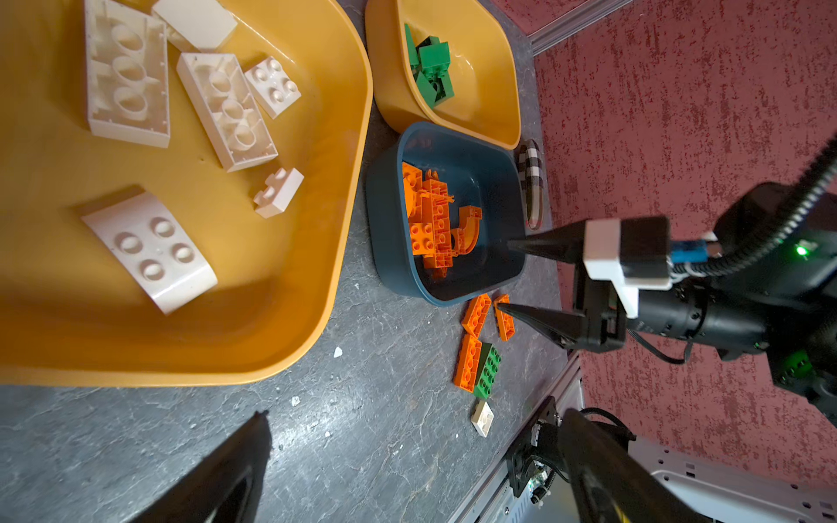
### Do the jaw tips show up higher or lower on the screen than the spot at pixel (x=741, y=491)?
Higher.

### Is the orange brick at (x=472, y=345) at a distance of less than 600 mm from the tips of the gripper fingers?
Yes.

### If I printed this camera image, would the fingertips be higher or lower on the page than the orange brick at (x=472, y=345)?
Lower.

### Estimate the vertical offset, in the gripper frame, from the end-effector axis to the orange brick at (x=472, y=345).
Down 195 mm.

